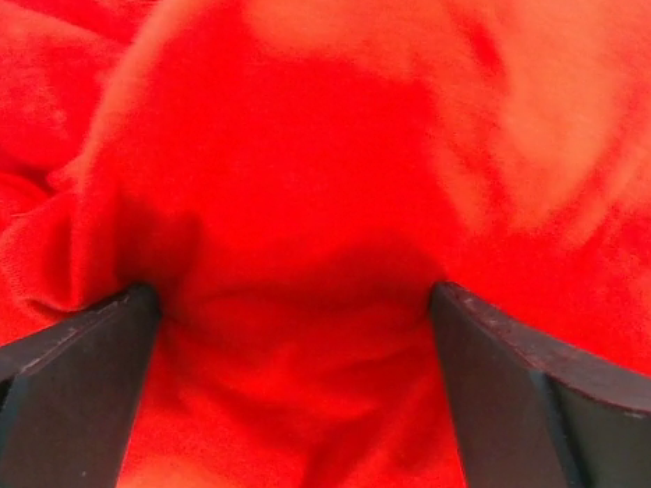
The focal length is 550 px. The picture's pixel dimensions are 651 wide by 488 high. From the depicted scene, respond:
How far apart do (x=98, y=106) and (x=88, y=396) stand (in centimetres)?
6.5

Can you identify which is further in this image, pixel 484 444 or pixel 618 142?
pixel 618 142

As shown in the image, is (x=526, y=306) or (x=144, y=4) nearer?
(x=144, y=4)

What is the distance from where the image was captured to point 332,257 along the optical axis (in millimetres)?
130

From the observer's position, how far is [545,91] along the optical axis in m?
0.134

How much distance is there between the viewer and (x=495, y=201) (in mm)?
136

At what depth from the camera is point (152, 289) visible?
141 millimetres

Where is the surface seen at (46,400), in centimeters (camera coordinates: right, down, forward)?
(-4.6, 2.6, 8.9)

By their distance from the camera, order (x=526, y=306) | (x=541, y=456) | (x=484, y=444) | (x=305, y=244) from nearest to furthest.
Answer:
(x=541, y=456)
(x=484, y=444)
(x=305, y=244)
(x=526, y=306)

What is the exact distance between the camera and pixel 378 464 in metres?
0.143

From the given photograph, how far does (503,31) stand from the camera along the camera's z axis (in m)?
0.129

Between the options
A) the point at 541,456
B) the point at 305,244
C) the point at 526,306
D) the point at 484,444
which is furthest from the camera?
the point at 526,306

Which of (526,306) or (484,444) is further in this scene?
(526,306)

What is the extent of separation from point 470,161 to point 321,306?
0.051m

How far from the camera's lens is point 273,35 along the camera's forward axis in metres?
0.118

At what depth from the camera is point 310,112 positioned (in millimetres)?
124

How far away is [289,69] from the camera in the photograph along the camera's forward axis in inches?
4.75

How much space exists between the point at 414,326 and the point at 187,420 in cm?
6.3

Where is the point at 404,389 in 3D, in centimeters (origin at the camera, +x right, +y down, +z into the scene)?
(2.1, 3.8, 14.4)

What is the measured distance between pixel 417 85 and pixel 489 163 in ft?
0.087

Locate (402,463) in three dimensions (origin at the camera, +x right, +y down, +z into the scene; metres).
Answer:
(0.020, 0.058, 0.145)

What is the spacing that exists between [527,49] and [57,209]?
0.383 ft

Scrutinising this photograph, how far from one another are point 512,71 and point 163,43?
0.266ft
